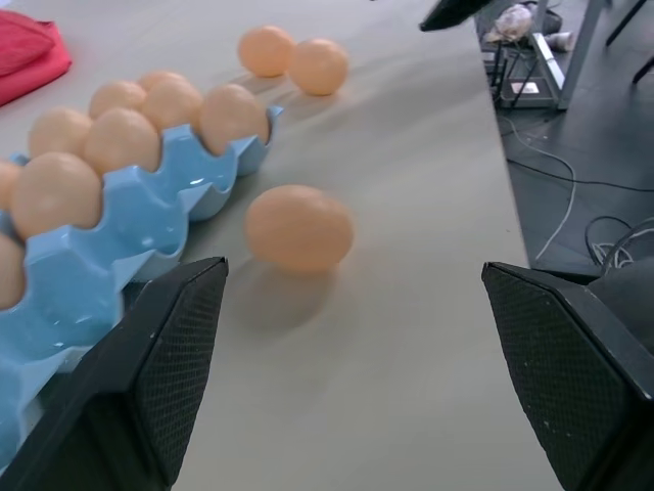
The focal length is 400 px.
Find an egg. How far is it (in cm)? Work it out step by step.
Position in the image: (298, 229)
Endpoints: (245, 229), (353, 229)
Apparent span = 353 - 245 = 108 px
True span ≈ 4.5 cm
Depth = focal length · true span / apparent span = 400 · 4.5 / 108 = 16.7 cm
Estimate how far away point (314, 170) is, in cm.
23.7
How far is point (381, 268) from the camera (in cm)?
17.7
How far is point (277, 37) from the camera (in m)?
0.314
